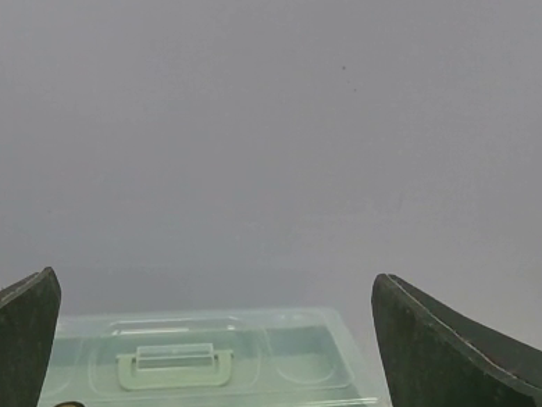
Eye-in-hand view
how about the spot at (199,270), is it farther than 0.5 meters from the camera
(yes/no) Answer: yes
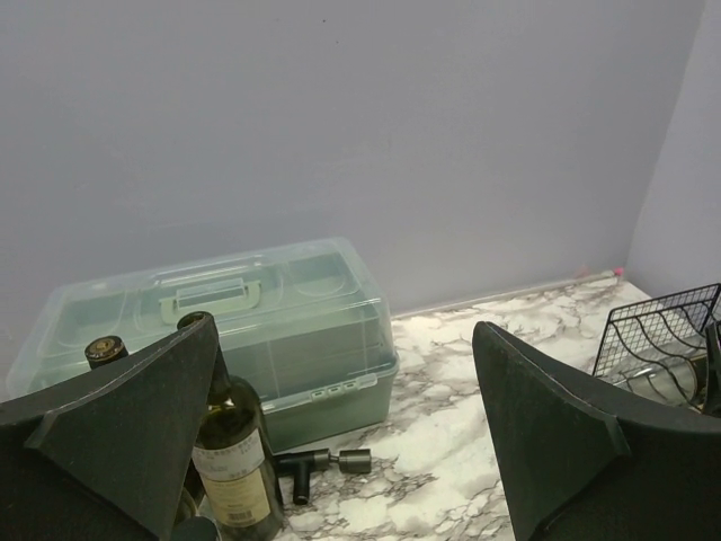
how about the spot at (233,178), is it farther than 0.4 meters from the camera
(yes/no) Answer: yes
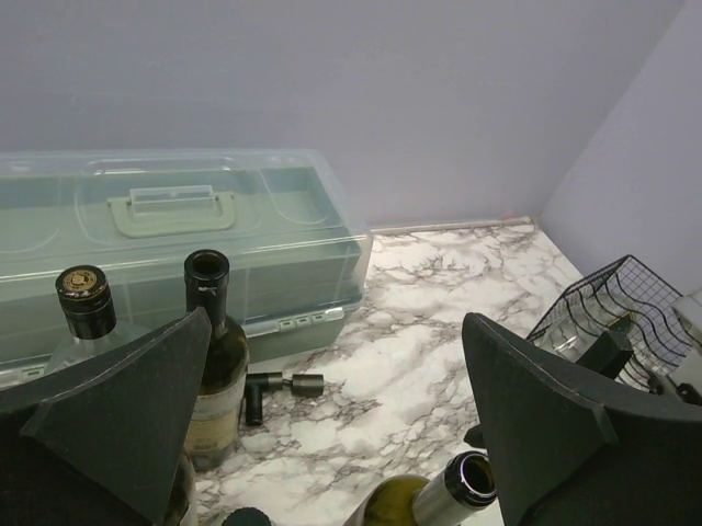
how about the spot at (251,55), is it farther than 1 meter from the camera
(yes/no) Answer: no
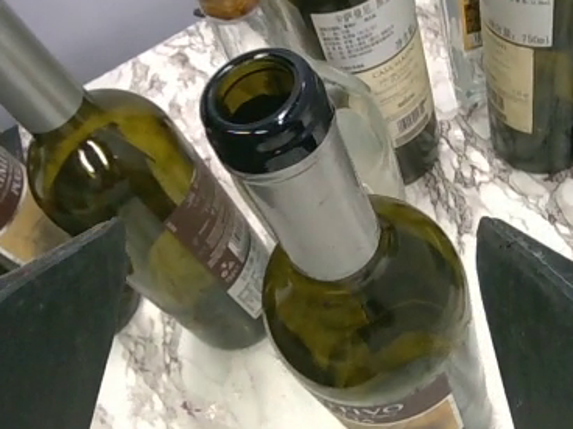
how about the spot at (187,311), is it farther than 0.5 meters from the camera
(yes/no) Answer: no
